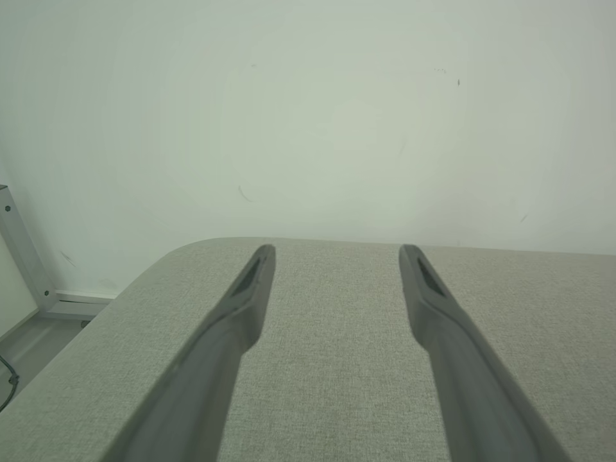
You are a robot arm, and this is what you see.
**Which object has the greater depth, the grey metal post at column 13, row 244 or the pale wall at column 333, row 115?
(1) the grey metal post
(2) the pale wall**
(1) the grey metal post

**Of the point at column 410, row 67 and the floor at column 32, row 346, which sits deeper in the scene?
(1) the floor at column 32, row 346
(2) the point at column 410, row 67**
(1) the floor at column 32, row 346

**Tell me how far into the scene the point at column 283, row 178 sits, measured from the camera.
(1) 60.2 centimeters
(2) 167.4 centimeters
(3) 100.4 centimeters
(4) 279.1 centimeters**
(1) 60.2 centimeters

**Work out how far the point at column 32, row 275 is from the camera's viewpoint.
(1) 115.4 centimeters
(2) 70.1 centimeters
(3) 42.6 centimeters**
(2) 70.1 centimeters

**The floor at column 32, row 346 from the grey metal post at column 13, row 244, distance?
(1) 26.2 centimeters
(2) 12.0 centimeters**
(1) 26.2 centimeters

